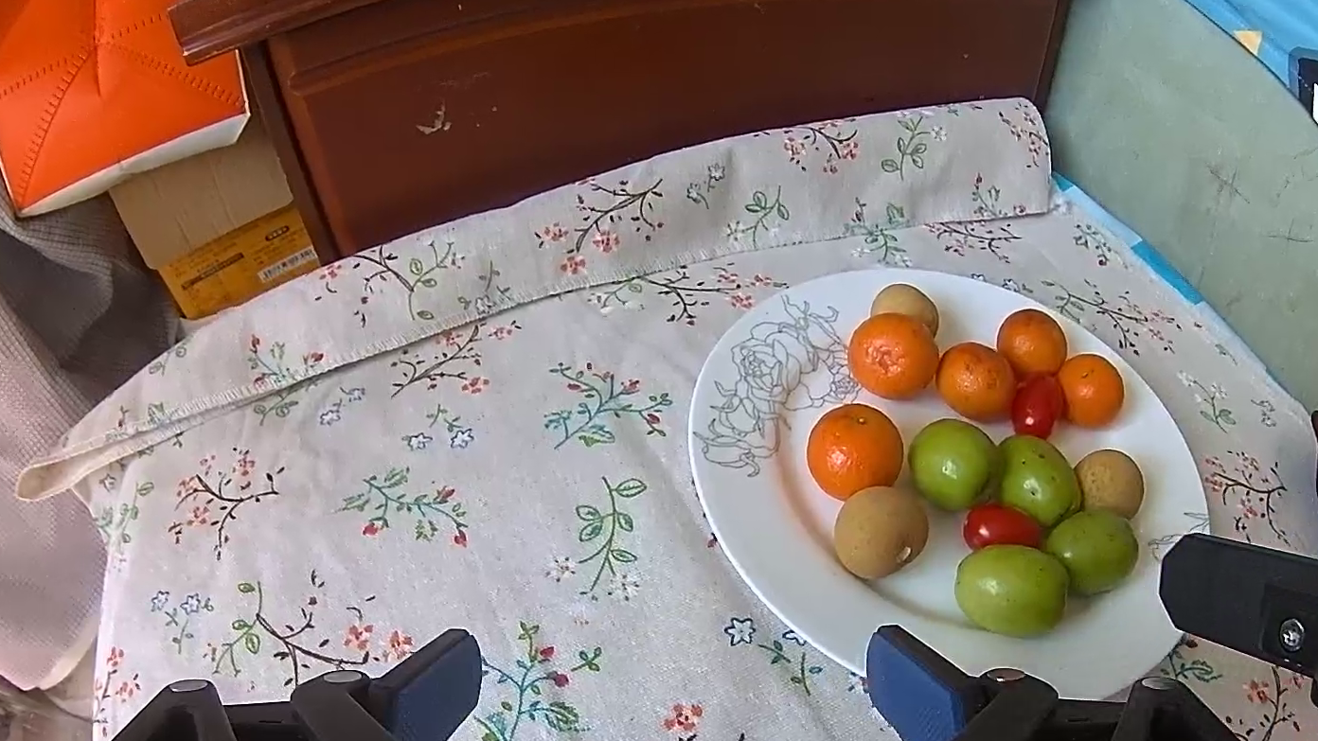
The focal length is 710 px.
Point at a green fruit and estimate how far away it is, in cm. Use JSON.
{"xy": [1008, 590], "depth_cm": 18.8}
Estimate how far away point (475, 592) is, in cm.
22.5
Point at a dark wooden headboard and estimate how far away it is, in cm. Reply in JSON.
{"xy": [446, 60], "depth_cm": 25.3}
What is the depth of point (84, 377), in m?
0.345
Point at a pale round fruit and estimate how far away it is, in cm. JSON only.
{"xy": [882, 525], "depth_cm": 20.1}
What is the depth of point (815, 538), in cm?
22.2
